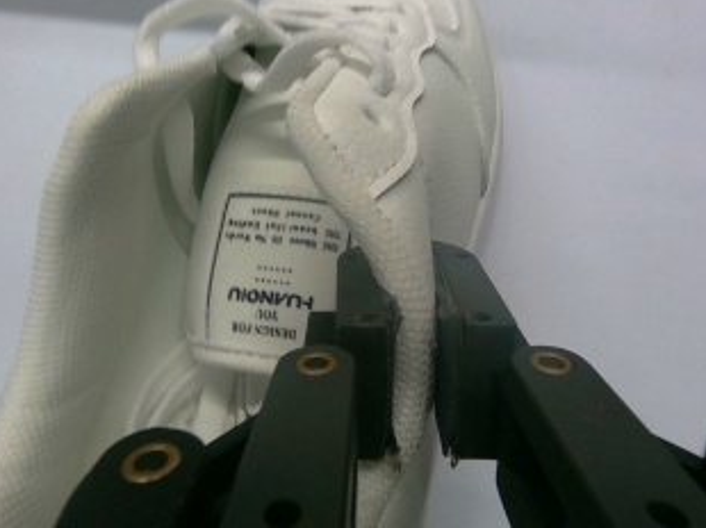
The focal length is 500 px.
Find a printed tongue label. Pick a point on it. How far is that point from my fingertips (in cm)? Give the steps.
Where the fingertips would meet: at (398, 283), depth ≈ 11.2 cm
Printed tongue label: at (283, 237), depth ≈ 11.9 cm
Forward = object depth - fingertip depth = 11.9 - 11.2 = 0.7 cm
Right of the fingertips ≈ -2.7 cm
Down from the fingertips ≈ -1.0 cm
Straight-line distance = √(forward² + right² + down²) = √(0.7² + (-2.7)² + (-1.0)²) = 3.0 cm
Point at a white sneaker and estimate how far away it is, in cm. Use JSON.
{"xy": [224, 180], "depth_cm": 13.0}
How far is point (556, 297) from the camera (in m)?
0.18
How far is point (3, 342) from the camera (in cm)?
19.7
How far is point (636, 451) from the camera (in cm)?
5.4
